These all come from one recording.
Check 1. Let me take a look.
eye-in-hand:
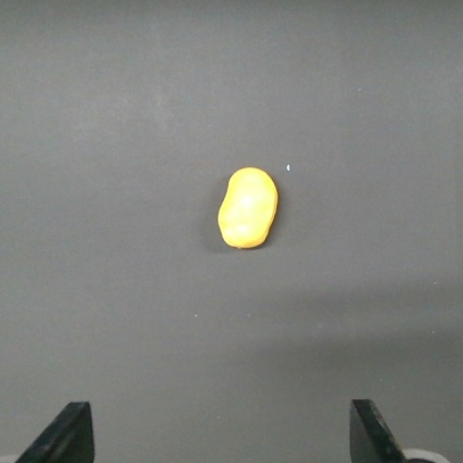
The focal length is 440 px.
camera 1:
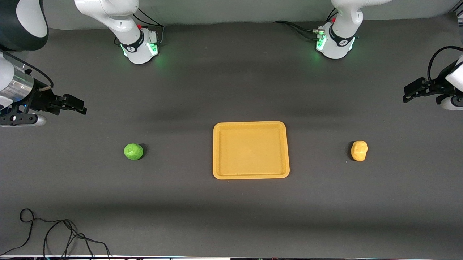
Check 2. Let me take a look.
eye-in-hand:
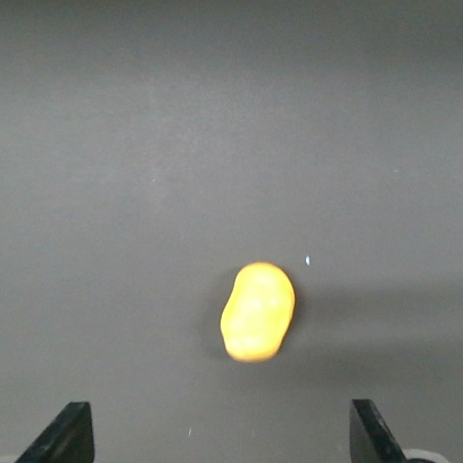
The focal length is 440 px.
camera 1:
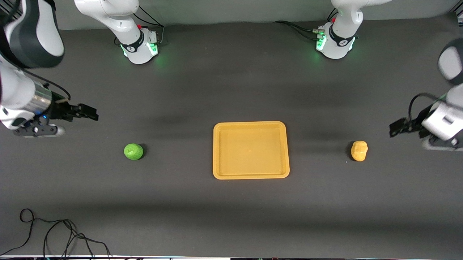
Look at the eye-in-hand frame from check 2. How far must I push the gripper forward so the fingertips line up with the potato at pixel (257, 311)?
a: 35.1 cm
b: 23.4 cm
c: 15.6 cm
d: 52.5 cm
b

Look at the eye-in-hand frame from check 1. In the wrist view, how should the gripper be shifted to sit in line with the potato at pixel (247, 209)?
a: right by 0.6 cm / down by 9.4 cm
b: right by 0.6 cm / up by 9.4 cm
b

